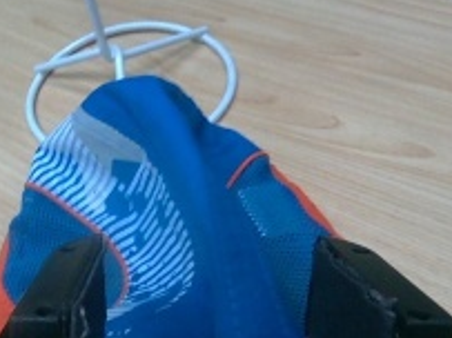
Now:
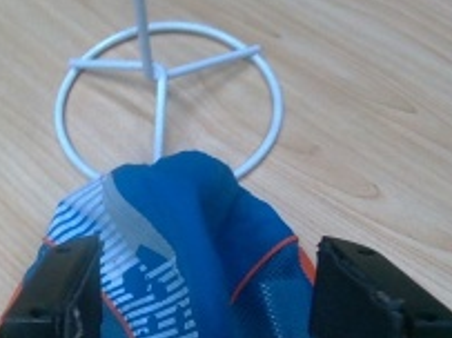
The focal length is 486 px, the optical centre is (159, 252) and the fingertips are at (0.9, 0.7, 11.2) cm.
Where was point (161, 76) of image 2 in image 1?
[117, 55]
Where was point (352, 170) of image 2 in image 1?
[310, 108]
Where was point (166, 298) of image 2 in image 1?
[148, 207]
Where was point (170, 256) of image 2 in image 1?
[141, 158]
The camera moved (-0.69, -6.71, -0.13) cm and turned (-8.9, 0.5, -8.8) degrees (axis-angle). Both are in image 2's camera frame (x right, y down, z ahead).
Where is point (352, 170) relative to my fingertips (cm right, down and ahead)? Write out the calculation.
In image 1: (310, 108)
Lens distortion: small
With the camera's turn undone = (310, 108) rotated by (8.9, -0.5, 8.8) degrees = (341, 49)
Parallax in y = 49 - 170 = -121 px
Pixels from centre = 49 - 252 = -203 px
Depth = (focal length * move down - pixels from centre * move ahead) / parallax = (486 * (-6.71) - (-203) * (-0.13)) / (-121) = (-3261.06 - 26.39) / (-121) = -3287.45 / (-121) = 27.2 cm
Right of the camera = (x - centre x) * depth / focal length = (352 - 159) * 27.2 / 486 = 10.8 cm
Down from the camera = (y - centre y) * depth / focal length = (170 - 252) * 27.2 / 486 = -4.6 cm
Offset = (right, down, depth) - fingertips = (10.8, -4.6, 27.2) - (0.9, 0.7, 11.2) = (9.9, -5.3, 16.0) cm
Is that point where the fingertips would close? no
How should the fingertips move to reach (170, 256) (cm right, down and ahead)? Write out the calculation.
In image 1: (141, 158)
Lens distortion: small
With the camera's turn undone = (141, 158) rotated by (8.9, -0.5, 8.8) degrees = (157, 75)
Parallax in y = 75 - 256 = -181 px
Pixels from centre = 75 - 252 = -177 px
Depth = (focal length * move down - pixels from centre * move ahead) / parallax = (486 * (-6.71) - (-177) * (-0.13)) / (-181) = (-3261.06 - 23.01) / (-181) = -3284.07 / (-181) = 18.1 cm
Right of the camera = (x - centre x) * depth / focal length = (170 - 159) * 18.1 / 486 = 0.4 cm
Down from the camera = (y - centre y) * depth / focal length = (256 - 252) * 18.1 / 486 = 0.1 cm
Offset = (right, down, depth) - fingertips = (0.4, 0.1, 18.1) - (0.9, 0.7, 11.2) = (-0.5, -0.6, 6.9) cm
Is that point where the fingertips would close? no
